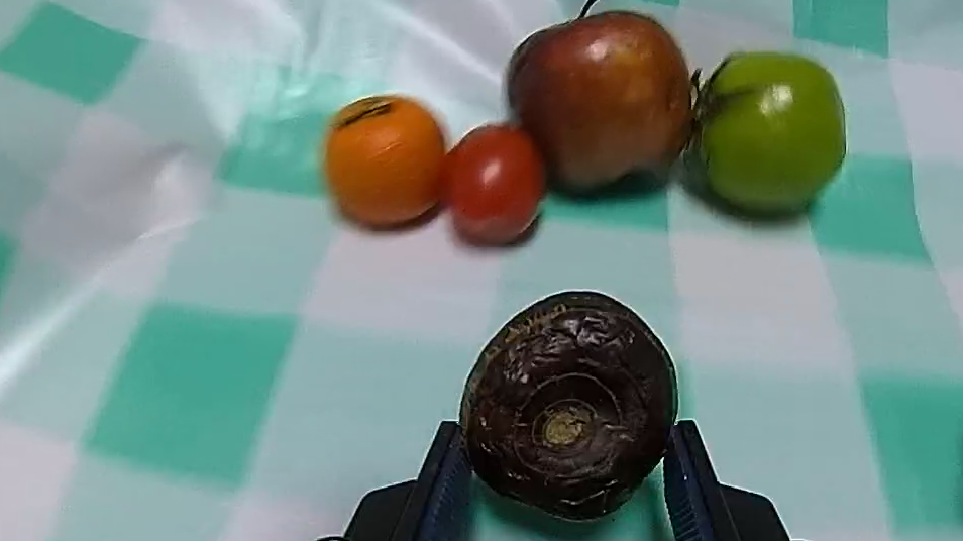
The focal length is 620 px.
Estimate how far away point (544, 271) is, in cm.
19.8
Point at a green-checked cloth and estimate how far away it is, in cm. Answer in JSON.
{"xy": [76, 334], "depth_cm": 15.2}
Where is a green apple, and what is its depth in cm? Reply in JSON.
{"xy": [771, 138], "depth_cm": 19.7}
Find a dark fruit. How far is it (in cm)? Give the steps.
Location: (569, 403)
Edges: (530, 505), (611, 299)
Apparent size = sqrt((611 - 530)^2 + (505 - 299)^2) = 221 px
Real size: about 4.2 cm
Depth = focal length * real size / apparent size = 620 * 4.2 / 221 = 11.8 cm
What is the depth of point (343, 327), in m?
0.17
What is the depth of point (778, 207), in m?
0.21
